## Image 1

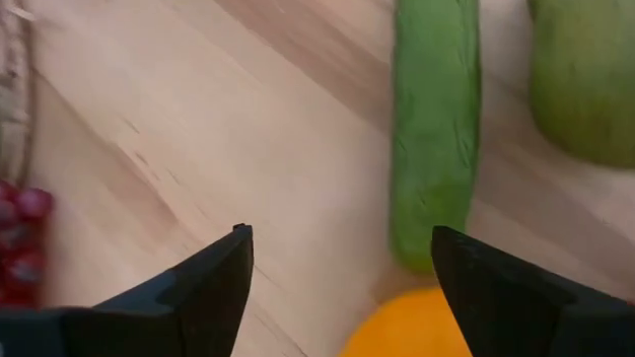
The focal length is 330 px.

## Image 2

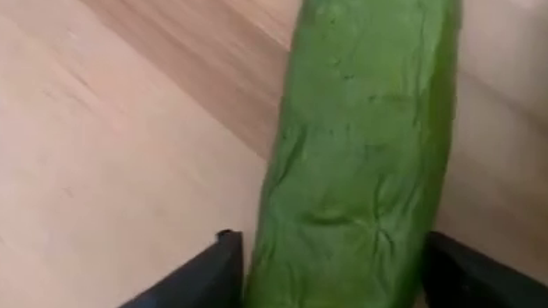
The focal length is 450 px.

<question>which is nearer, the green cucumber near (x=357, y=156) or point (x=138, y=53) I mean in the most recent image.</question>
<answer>Going with the green cucumber near (x=357, y=156).</answer>
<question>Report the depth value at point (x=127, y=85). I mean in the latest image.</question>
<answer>I'd say 13.8 centimeters.</answer>
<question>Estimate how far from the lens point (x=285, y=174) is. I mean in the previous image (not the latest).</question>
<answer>Approximately 17.7 centimeters.</answer>
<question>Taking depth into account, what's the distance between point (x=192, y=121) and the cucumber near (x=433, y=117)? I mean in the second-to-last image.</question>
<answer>About 13.7 centimeters, straight-line.</answer>
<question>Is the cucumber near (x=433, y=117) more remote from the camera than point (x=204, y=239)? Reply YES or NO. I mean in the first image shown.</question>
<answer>NO.</answer>
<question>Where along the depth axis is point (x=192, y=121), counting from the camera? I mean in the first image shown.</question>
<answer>It's about 19.5 centimeters away.</answer>
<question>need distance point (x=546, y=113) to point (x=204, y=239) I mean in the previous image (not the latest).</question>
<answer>Approximately 17.2 centimeters.</answer>
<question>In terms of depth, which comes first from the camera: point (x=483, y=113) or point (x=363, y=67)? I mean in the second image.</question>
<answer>Point (x=363, y=67), it seems.</answer>
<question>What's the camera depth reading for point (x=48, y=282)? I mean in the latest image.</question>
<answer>Somewhere near 13.1 centimeters.</answer>
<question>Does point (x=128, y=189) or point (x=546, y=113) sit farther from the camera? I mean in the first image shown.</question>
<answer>Point (x=128, y=189) is farther.</answer>
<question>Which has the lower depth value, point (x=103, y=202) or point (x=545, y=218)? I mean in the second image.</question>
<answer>Pretty sure it's point (x=545, y=218).</answer>
